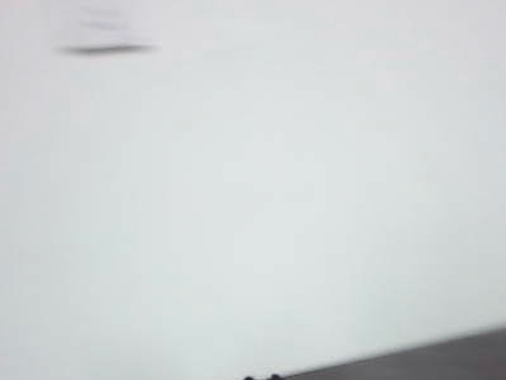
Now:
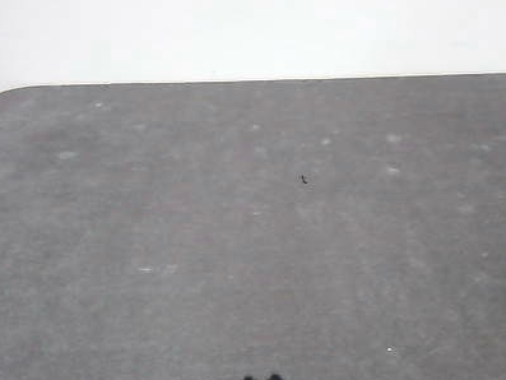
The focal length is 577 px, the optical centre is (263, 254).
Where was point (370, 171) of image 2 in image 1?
out of view
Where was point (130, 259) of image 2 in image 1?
out of view
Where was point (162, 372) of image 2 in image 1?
out of view
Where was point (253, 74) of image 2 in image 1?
out of view
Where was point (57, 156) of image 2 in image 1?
out of view
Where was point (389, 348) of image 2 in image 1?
out of view
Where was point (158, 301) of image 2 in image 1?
out of view
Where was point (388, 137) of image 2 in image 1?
out of view
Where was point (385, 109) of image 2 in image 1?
out of view
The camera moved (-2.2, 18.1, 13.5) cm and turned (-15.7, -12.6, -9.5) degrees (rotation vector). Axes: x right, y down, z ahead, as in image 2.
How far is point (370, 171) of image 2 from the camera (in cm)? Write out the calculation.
In image 1: out of view, so can't triangulate
Depth: about 48.7 cm
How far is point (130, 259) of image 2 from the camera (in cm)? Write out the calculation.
In image 1: out of view, so can't triangulate
Depth: about 37.8 cm
